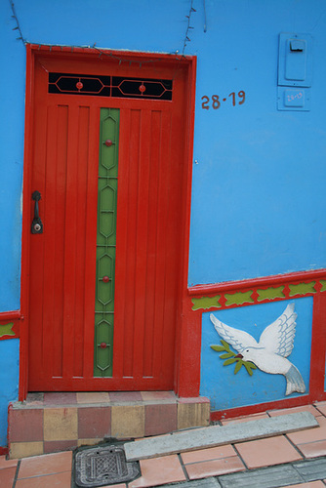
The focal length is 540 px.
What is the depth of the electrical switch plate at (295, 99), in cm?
382.4
